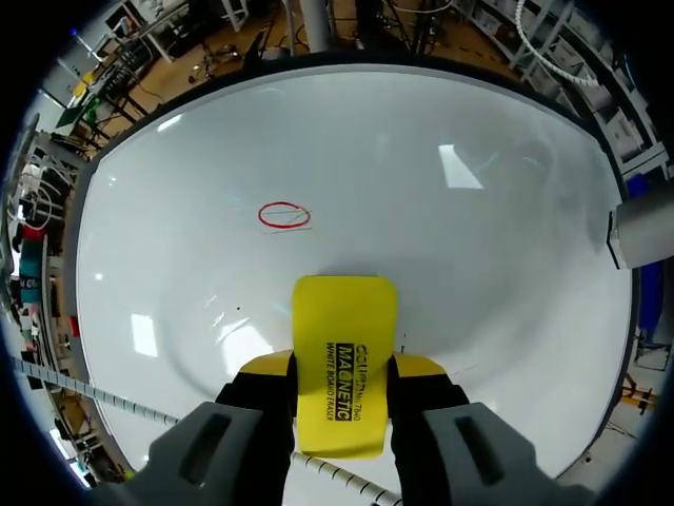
Identify the one closer to the camera: pixel (x=265, y=338) or the eraser at pixel (x=344, y=337). Use a full sentence.
Looking at pixel (x=265, y=338) and the eraser at pixel (x=344, y=337), what sits nearer the lens is the eraser at pixel (x=344, y=337).
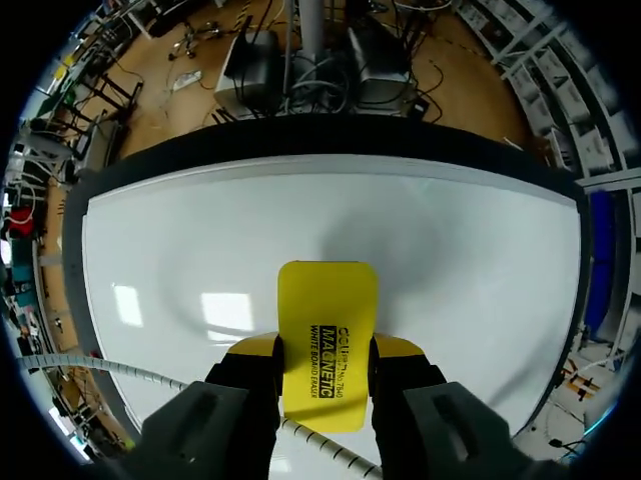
Identify the one closer to the camera: the eraser at pixel (x=328, y=320) or pixel (x=433, y=174). Use a full sentence.
Looking at the eraser at pixel (x=328, y=320) and pixel (x=433, y=174), what sits nearer the lens is the eraser at pixel (x=328, y=320).
